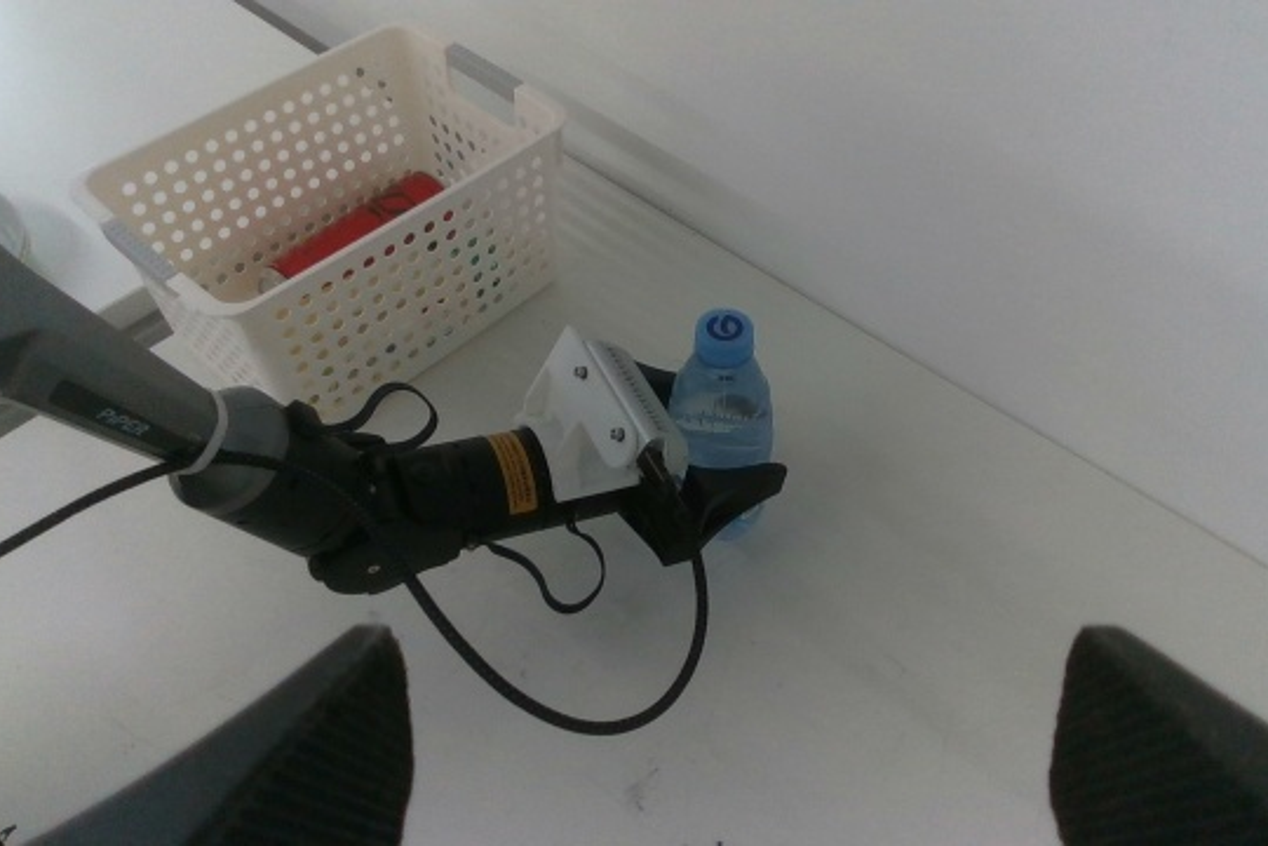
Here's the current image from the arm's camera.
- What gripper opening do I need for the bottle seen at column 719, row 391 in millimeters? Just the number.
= 52
